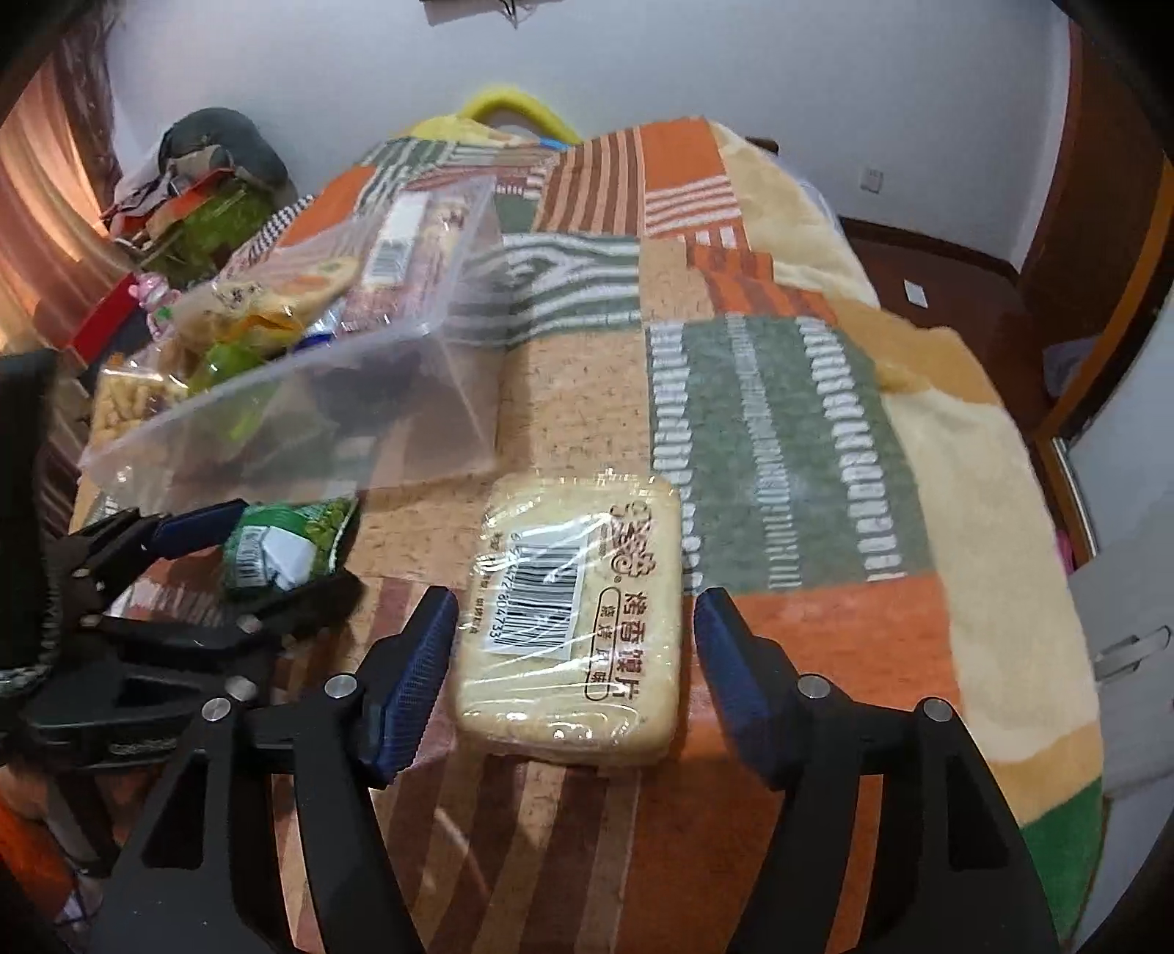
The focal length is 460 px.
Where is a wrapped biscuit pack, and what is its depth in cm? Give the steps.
Pixel: (577, 613)
Edges: (462, 611), (683, 625)
Size in pixels = √((683 − 462)² + (625 − 611)²) = 221 px
Real size ≈ 5.4 cm
Depth = focal length × real size / size in pixels = 460 × 5.4 / 221 = 11.2 cm
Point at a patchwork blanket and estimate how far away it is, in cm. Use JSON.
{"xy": [771, 412], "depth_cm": 16.2}
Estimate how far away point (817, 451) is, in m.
0.148
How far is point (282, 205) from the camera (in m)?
1.273
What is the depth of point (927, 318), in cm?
100.8
